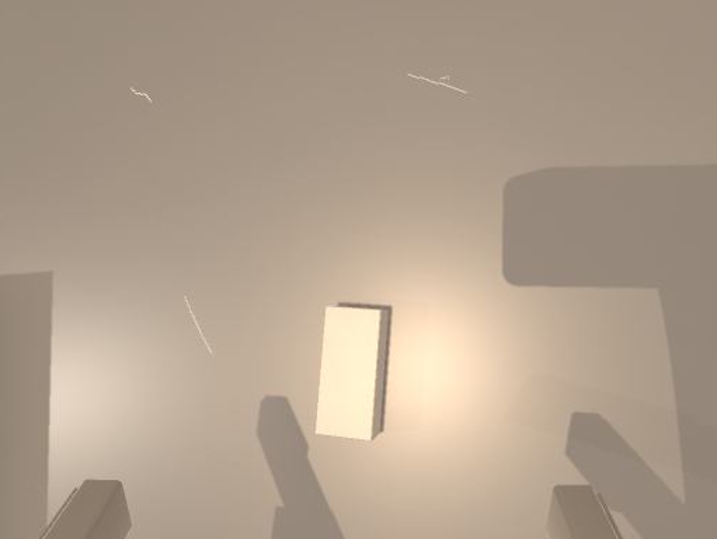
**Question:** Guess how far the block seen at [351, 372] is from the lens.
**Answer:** The block seen at [351, 372] sits about 198mm away.

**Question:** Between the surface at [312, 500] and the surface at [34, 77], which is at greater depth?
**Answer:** The surface at [34, 77] lies farther out.

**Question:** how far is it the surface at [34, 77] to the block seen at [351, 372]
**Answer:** Just about 219mm.

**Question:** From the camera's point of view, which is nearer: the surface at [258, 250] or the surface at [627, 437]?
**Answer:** Going with the surface at [627, 437].

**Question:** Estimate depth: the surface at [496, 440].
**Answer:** I'd say 198mm.

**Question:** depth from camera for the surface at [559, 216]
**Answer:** Somewhere near 200mm.

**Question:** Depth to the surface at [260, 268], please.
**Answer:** The camera is 228mm from the surface at [260, 268].

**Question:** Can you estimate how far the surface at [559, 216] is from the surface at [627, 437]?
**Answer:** About 84mm, straight-line.

